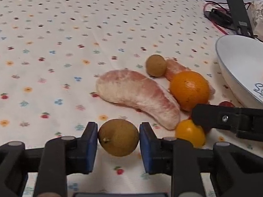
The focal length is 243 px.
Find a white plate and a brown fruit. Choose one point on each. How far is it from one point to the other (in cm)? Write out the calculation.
White plate: at (236, 62), depth ≈ 33.7 cm
Brown fruit: at (118, 137), depth ≈ 14.2 cm
Gap across the image ≈ 18.5 cm
Depth gap = 33.7 - 14.2 = 19.5 cm
Straight-line distance = sqrt(gap across the image^2 + depth gap^2) = sqrt(18.5^2 + 19.5^2) = 26.9 cm
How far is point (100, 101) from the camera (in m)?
0.23
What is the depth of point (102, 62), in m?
0.29
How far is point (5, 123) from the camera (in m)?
0.19
